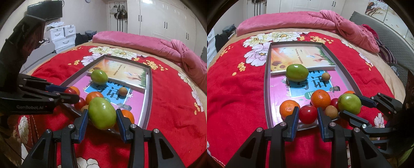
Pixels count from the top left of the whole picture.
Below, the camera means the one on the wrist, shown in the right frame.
ok so the red tomato at (308, 114) and the grey shallow tray at (266, 72), which one is further away from the camera in this shot
[1] the red tomato [2] the grey shallow tray
=> 2
The small brown fruit at (331, 111) — depth?
[1] 133 mm [2] 237 mm
=> 1
Find the depth of pixel (306, 123).
[1] 202 mm [2] 111 mm
=> 2
